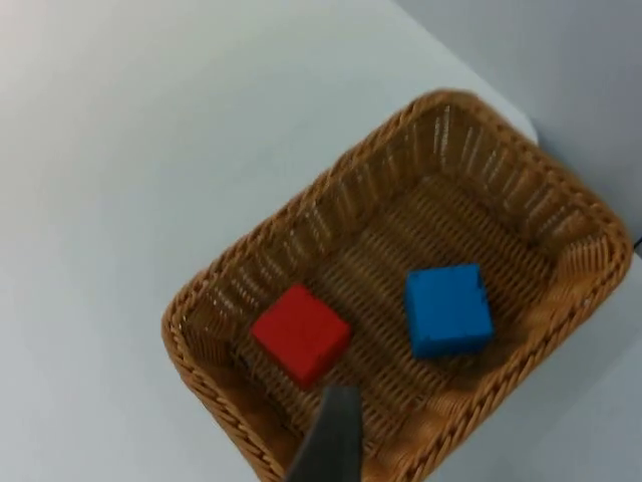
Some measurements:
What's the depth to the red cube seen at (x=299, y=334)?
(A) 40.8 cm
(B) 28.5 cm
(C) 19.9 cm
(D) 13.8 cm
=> A
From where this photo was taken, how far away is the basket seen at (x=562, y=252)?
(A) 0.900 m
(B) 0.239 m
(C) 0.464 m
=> C
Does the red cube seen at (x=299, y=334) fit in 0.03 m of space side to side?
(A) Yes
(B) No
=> B
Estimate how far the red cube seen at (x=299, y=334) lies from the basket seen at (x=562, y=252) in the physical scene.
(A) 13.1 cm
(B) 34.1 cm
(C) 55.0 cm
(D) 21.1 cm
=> D
